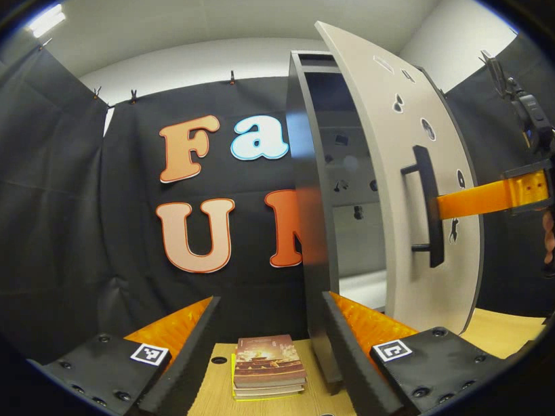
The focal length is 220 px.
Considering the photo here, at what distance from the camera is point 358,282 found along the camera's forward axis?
0.525 m

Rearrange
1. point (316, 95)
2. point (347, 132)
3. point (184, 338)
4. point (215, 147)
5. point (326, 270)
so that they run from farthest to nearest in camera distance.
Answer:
point (215, 147), point (347, 132), point (316, 95), point (326, 270), point (184, 338)

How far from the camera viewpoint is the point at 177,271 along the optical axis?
2.422 ft

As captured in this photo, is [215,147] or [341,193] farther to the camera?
[215,147]

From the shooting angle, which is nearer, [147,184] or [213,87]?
[147,184]

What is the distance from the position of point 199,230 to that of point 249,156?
36.6 centimetres

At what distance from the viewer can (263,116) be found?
856 mm

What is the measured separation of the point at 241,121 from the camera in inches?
33.34

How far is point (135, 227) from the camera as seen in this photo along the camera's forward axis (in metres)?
0.738

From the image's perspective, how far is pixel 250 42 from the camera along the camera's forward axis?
157.4cm

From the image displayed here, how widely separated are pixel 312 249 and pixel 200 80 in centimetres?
121.7

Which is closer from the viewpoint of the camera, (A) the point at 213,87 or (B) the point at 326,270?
(B) the point at 326,270

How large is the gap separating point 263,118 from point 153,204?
60.9 centimetres

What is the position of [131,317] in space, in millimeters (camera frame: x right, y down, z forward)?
(-603, 536, 639)

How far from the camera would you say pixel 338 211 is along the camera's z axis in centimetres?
62.1

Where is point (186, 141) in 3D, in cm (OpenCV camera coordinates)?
(-38.2, -31.1, 80.7)

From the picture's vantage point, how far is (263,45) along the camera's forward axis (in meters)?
1.559

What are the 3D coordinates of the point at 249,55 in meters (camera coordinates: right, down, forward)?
(-0.245, -1.614, 1.538)

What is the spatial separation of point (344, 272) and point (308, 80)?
24.47 inches

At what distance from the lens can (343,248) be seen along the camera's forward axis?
611 mm

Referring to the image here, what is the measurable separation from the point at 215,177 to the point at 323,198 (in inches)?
21.08

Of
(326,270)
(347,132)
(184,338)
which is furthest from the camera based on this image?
(347,132)

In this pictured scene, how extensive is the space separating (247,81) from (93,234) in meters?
1.114
